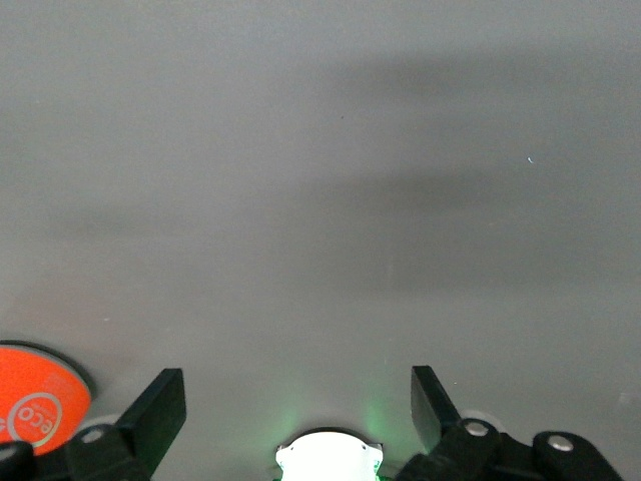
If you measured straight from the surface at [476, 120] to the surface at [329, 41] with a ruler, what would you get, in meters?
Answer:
0.154 metres
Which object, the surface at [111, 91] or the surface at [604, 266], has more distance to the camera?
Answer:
The surface at [604, 266]
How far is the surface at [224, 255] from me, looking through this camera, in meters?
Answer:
0.459 metres
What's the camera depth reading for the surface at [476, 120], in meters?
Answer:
0.363 metres
